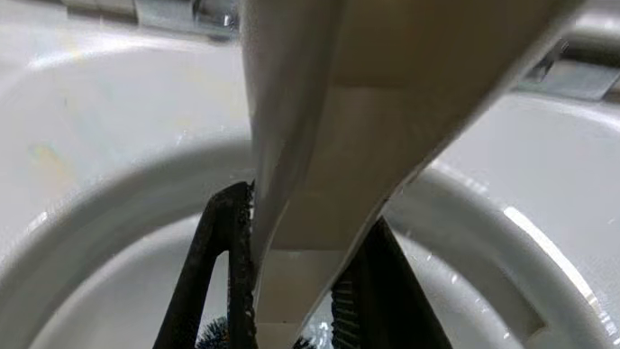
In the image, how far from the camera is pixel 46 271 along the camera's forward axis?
0.259 metres

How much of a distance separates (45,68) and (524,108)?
233 millimetres

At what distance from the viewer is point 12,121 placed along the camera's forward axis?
267 mm

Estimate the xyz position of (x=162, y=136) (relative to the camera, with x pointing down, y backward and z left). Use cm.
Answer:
(-1.8, -26.9, 7.0)

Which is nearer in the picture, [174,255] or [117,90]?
[117,90]

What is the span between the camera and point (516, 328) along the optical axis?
30.2 centimetres

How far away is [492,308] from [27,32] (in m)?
0.282

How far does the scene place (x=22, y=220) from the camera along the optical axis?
243 mm

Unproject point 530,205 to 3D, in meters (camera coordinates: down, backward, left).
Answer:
(0.014, -0.266, -0.094)

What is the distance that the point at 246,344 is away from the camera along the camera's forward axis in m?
0.084

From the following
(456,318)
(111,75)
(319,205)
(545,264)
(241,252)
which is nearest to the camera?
(319,205)

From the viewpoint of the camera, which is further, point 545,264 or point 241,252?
point 545,264

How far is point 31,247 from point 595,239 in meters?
0.244

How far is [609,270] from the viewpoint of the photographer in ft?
0.835

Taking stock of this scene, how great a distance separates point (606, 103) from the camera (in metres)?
0.295

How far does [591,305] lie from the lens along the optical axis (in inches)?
9.75

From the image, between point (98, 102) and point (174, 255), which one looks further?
point (174, 255)

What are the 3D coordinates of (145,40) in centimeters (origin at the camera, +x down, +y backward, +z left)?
(-6.9, -29.6, 8.5)

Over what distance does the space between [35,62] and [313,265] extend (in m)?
0.250

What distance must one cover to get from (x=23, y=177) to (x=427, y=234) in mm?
201

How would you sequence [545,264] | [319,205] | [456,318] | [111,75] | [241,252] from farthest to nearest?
[456,318]
[111,75]
[545,264]
[241,252]
[319,205]

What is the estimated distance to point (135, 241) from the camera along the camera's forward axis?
29.9cm
